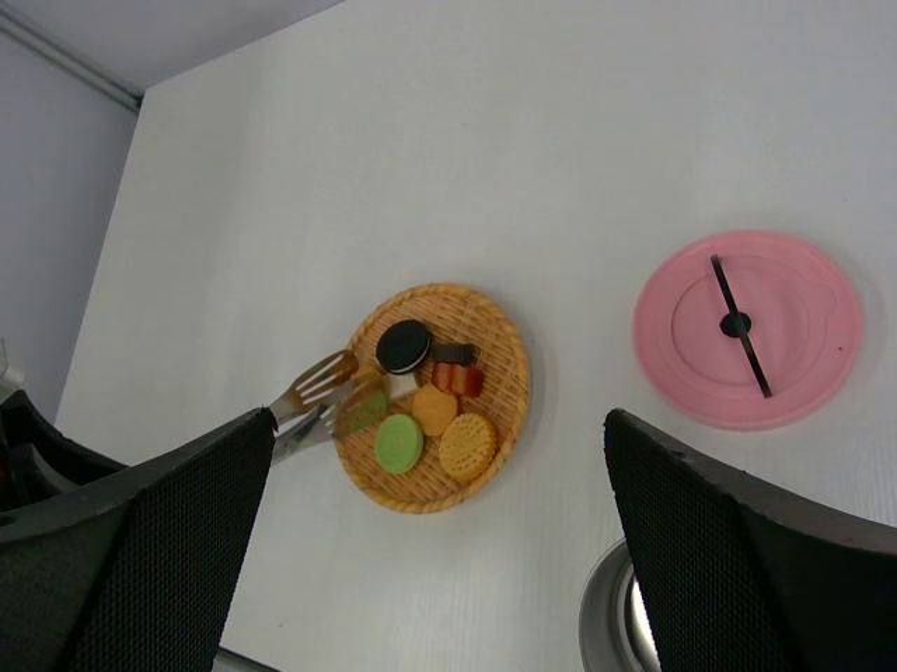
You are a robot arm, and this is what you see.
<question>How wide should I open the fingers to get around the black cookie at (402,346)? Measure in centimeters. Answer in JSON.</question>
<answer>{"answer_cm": 4.6}</answer>
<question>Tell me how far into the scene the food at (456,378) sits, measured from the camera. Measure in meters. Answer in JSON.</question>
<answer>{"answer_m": 0.399}</answer>
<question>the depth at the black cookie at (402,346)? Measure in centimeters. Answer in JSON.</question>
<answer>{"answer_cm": 43.0}</answer>
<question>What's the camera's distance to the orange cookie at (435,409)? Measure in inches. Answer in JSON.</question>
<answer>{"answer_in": 16.5}</answer>
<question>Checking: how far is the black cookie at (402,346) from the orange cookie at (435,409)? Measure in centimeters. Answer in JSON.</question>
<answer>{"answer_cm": 5.5}</answer>
